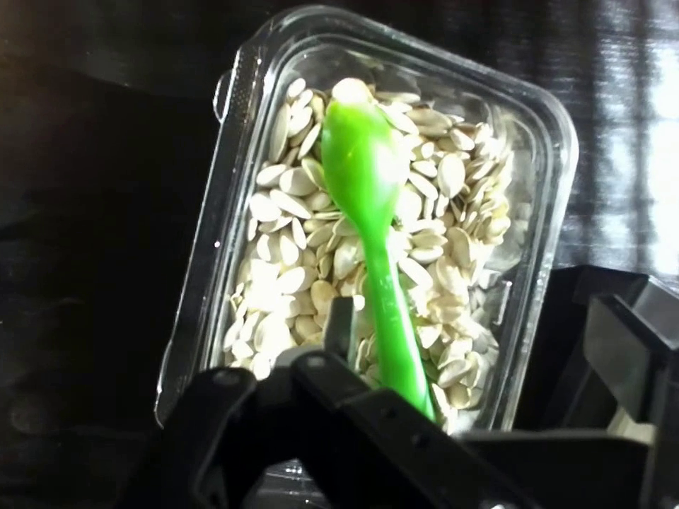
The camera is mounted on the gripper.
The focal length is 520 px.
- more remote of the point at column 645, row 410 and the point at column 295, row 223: point at column 295, row 223
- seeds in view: Yes
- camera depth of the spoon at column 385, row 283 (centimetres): 22
